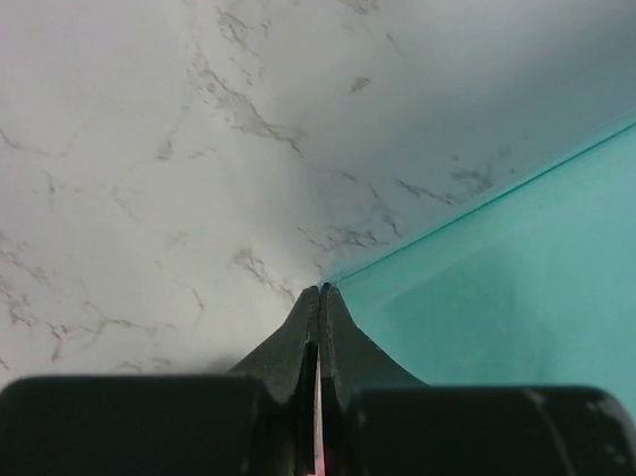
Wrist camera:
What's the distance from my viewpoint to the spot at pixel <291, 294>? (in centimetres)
25.4 cm
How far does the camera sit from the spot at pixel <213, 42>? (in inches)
9.2 in
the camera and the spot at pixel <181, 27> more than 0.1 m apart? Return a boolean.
True
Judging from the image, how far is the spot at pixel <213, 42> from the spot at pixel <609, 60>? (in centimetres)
19.9 cm
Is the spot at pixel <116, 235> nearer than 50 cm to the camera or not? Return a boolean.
True
